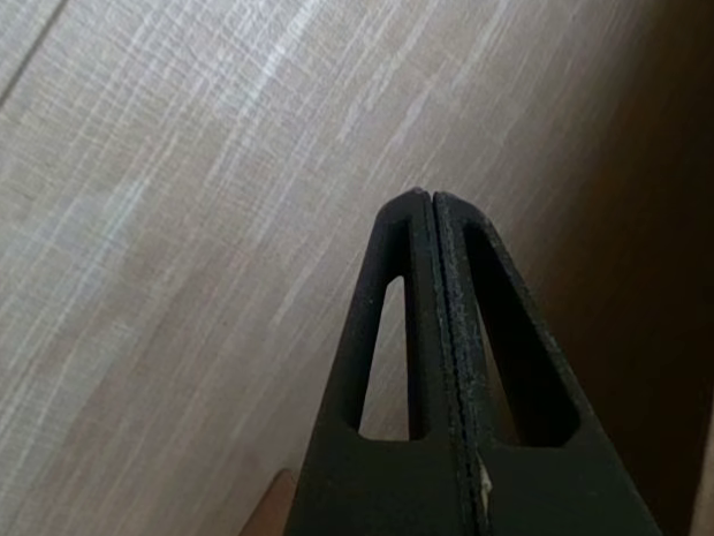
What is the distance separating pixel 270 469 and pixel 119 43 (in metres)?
0.126

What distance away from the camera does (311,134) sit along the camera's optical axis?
0.205m

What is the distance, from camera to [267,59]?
0.640 ft

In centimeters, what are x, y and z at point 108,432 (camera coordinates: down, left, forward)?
(4.3, 6.5, 19.7)

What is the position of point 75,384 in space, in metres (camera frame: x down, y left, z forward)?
(0.029, 0.071, 0.190)

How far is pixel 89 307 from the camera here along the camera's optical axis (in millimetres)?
188

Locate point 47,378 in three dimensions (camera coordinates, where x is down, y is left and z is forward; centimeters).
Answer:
(2.7, 7.7, 18.7)

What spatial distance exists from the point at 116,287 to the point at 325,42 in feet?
0.278

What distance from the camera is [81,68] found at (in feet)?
0.575

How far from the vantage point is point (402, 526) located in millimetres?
76

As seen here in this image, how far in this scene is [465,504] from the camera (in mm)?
78

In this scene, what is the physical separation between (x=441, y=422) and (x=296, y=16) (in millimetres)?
141

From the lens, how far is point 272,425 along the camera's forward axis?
0.221 meters

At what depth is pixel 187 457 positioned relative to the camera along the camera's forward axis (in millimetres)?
209

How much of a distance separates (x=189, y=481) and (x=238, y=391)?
0.092 feet

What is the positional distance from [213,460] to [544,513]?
152 mm

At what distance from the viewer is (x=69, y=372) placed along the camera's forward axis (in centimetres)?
18.9

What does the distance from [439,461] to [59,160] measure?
133mm
